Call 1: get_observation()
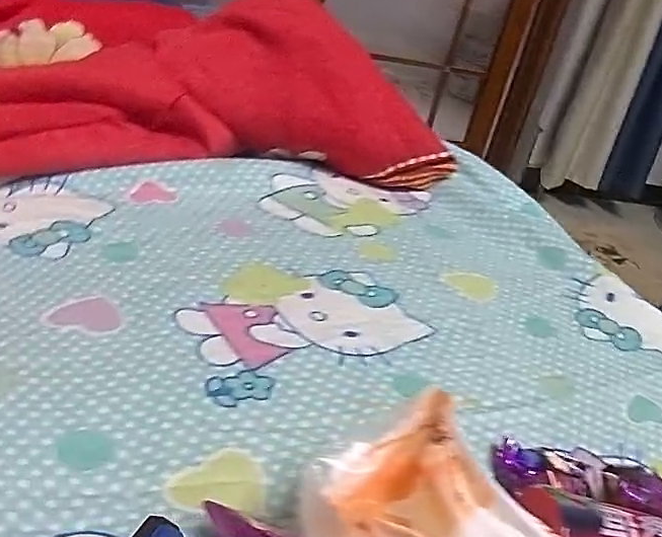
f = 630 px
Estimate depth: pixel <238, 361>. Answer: 27.0cm.
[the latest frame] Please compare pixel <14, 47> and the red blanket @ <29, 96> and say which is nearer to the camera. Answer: The red blanket @ <29, 96>.
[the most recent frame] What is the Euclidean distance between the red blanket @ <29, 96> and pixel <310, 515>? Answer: 34.7cm.
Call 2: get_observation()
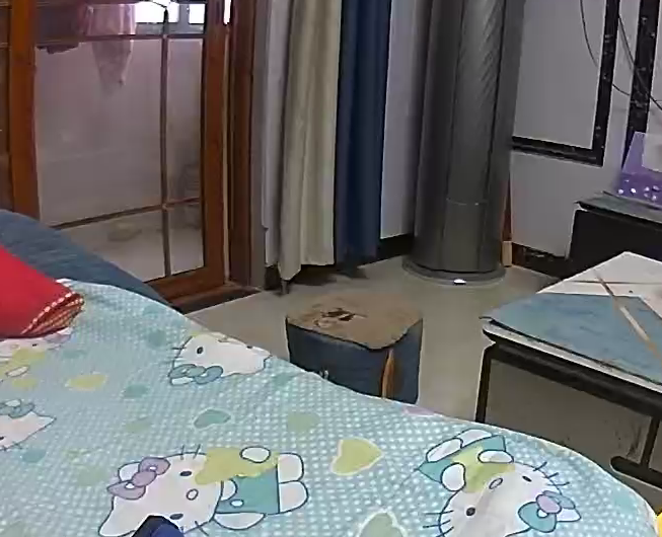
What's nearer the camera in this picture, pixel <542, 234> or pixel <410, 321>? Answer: Pixel <410, 321>.
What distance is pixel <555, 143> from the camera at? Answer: 246.7cm.
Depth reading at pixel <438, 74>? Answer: 239.5cm.
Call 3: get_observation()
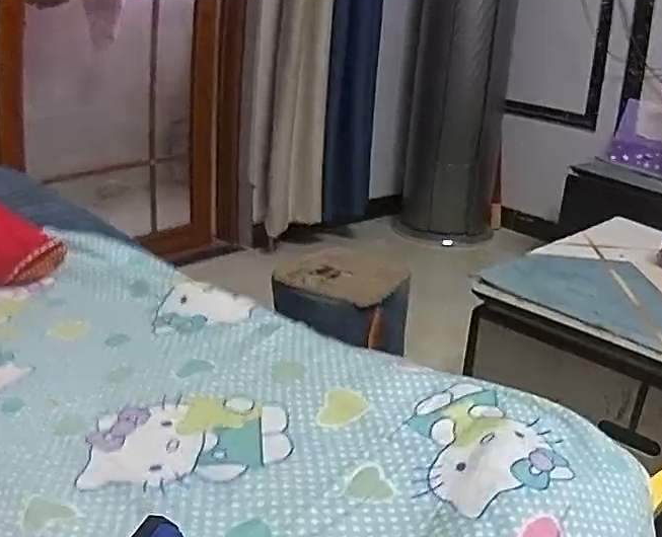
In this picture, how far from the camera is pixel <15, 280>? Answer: 53.7cm.
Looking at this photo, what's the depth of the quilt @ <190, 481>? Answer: 31.2cm.
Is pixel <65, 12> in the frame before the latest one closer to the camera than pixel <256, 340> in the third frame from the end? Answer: No.
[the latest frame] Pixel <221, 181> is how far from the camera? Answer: 232.7cm.
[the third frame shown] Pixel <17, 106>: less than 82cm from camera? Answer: No.
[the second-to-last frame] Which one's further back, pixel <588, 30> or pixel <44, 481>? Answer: Pixel <588, 30>.
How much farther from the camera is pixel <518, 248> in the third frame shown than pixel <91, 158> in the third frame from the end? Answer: 211.4cm.
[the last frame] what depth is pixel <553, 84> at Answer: 240.0cm.
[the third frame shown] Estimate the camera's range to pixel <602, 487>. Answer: 30.1cm.
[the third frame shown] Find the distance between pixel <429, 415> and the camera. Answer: 37.2cm.
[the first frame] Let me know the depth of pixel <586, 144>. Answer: 193.4cm.
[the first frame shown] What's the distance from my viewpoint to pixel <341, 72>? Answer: 42.6cm.
